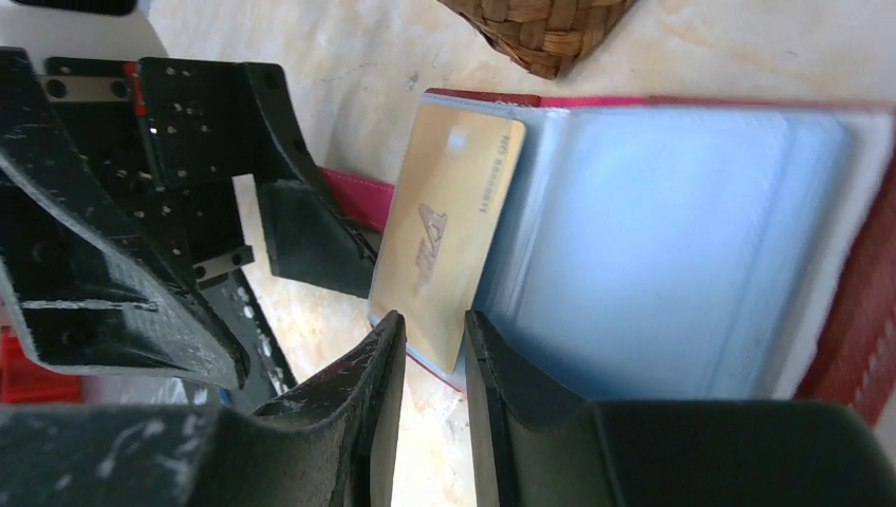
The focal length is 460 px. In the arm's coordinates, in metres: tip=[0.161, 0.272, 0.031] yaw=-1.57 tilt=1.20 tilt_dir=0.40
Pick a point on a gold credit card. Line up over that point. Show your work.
Gold credit card: pixel (462, 157)
Where the gripper would land: (446, 319)
Error right in the picture ≈ 0.012 m
Error up in the picture ≈ 0.052 m
Picture right, in the arm's axes = (cos(yaw), sin(yaw)) = (cos(-1.57), sin(-1.57)) = (0.001, -1.000)
Picture up, in the arm's axes = (-sin(yaw), cos(yaw)) = (1.000, 0.001)
Move = error right × picture right + error up × picture up = 0.012 × (0.001, -1.000) + 0.052 × (1.000, 0.001) = (0.052, -0.012) m
Target = tip + move = (0.161, 0.272) + (0.052, -0.012) = (0.213, 0.260) m
Length of the move = √(0.052² + (-0.012)²) = 0.053 m
Lined up before the move (within 0.02 m)? 0.053 ≥ 0.02, so no
